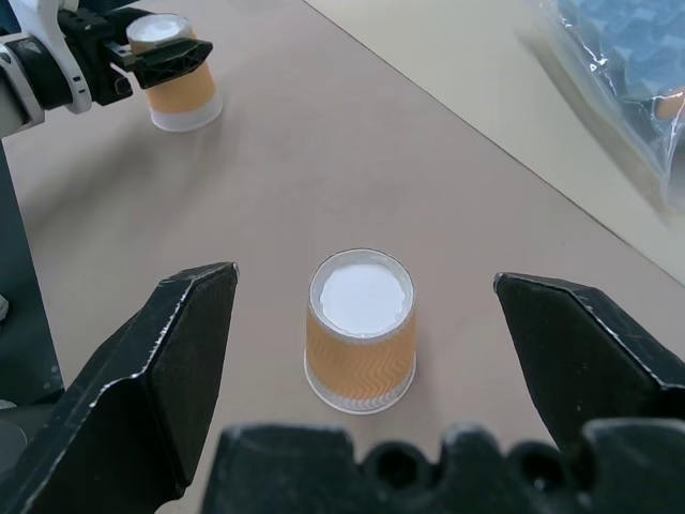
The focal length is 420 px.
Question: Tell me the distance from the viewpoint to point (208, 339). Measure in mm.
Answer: 79 mm from the camera.

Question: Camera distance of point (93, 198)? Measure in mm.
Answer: It's about 357 mm away.

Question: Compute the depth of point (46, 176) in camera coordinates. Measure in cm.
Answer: Roughly 37.5 cm.

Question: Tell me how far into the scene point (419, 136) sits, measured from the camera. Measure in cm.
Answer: I'd estimate 39.6 cm.

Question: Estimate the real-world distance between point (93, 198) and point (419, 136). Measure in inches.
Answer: That's roughly 11.5 in.

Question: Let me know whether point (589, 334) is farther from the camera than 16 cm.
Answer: No

